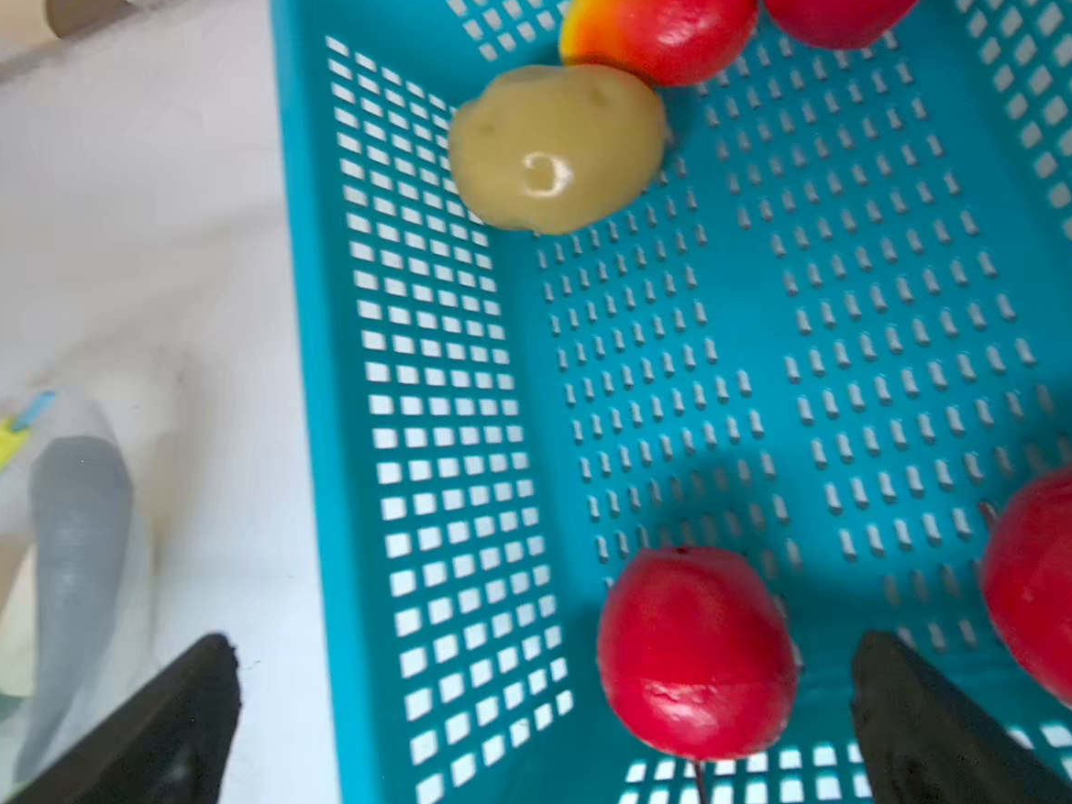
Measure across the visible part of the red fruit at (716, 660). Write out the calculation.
Physical size: about 5.6 cm
Edge pixels: (627, 727), (780, 613)
Apparent size = sqrt((780 - 627)^2 + (727 - 613)^2) = 191 px
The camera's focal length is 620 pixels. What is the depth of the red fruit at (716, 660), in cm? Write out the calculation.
Depth = focal length * physical size / apparent size = 620 * 5.6 / 191 = 18.2 cm
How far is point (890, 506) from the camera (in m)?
0.216
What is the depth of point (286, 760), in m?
0.300
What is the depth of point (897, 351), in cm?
22.6
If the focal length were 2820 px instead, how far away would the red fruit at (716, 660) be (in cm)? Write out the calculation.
Depth = focal length * physical size / apparent size = 2820 * 5.6 / 191 = 82.7 cm
